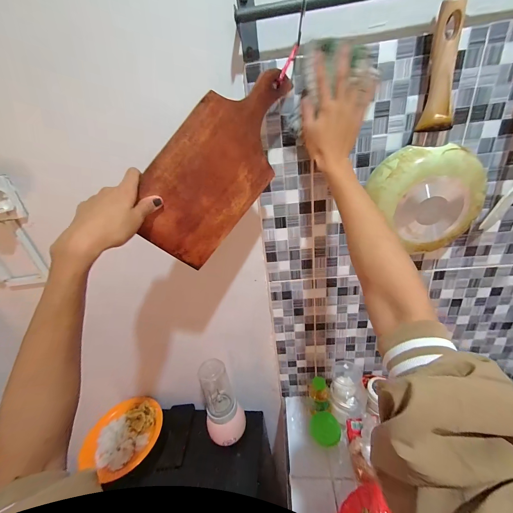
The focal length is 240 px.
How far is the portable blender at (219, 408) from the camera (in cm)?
62.9
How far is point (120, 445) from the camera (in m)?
0.660
